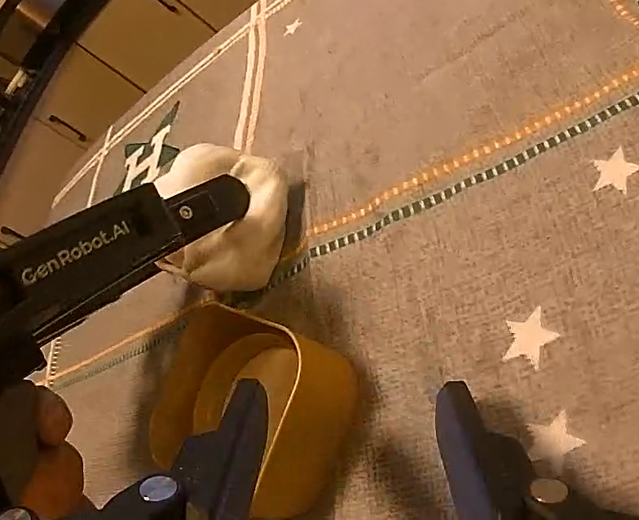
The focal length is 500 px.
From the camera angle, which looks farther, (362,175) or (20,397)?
(362,175)

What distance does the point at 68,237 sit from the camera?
0.389 feet

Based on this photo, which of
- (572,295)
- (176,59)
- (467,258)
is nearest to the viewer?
(572,295)

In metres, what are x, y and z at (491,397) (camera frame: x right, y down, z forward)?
(0.047, 0.038, 0.128)

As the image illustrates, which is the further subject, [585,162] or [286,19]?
[286,19]

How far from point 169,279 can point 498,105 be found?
190mm

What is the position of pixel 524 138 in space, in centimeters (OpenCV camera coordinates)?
(6.9, -4.2, 15.6)

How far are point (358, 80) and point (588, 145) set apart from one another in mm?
127

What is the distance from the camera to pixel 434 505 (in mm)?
124

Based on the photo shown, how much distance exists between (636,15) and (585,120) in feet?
0.179

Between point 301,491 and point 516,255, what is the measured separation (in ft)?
0.318

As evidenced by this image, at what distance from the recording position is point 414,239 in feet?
0.557

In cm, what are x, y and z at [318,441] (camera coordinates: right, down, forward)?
(-0.1, 5.5, 14.5)

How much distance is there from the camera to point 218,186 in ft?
0.623

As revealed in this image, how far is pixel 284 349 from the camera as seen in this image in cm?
17.9

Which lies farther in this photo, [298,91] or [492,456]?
[298,91]

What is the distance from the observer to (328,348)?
6.31 inches

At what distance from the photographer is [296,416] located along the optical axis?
14.0cm

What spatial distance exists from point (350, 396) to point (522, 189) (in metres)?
0.086

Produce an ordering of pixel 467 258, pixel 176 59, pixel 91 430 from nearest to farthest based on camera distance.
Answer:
pixel 467 258
pixel 91 430
pixel 176 59

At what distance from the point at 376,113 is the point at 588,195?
0.107 meters

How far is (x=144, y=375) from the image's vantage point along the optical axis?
24.5 cm

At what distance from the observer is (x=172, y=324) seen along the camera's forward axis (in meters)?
0.248
